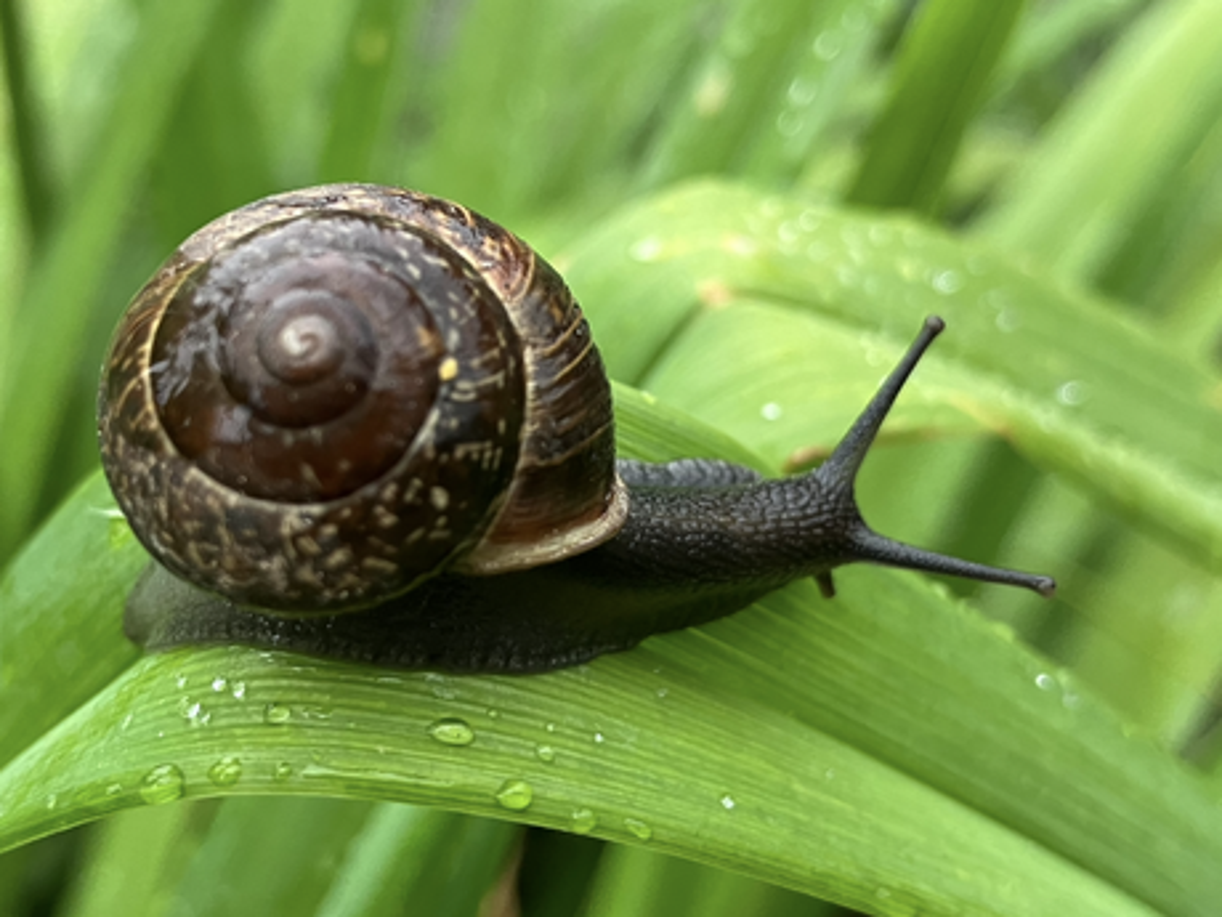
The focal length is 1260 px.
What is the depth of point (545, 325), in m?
0.055
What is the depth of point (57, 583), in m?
0.060
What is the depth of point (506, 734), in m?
0.053
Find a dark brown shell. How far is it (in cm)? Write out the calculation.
Location: (354, 402)
Opposite edges: (99, 402), (609, 407)
Apparent size = √((609 - 99)² + (407 - 402)²) = 510 px
Real size ≈ 2.1 cm
Distance from the camera = focal length · real size / apparent size = 1260 · 2.1 / 510 = 5.2 cm
